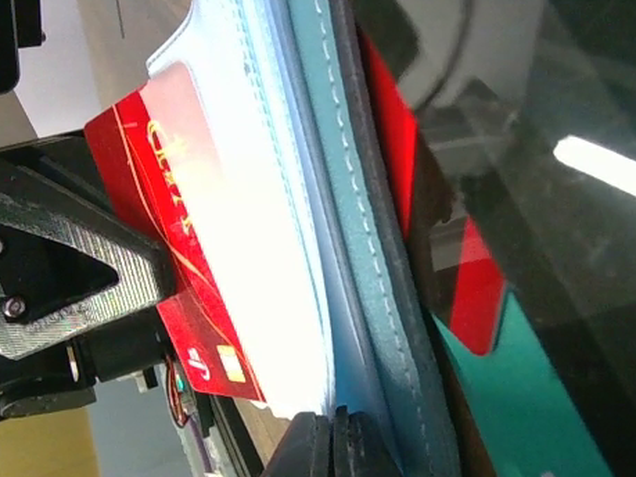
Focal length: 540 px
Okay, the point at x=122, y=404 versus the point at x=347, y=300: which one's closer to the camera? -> Looks like the point at x=347, y=300.
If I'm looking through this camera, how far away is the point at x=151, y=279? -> Roughly 148 millimetres from the viewpoint.
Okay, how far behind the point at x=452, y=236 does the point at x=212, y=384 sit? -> Estimated 95 millimetres.
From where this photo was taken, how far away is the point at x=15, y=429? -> The camera is 3494 millimetres from the point at x=15, y=429.
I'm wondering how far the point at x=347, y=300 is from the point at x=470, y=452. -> I'd say 29 millimetres.
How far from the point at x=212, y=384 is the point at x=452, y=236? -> Around 115 millimetres, point to point.
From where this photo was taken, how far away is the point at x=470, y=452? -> Somewhere near 79 millimetres.
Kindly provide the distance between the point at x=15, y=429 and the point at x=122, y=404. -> approx 667 millimetres
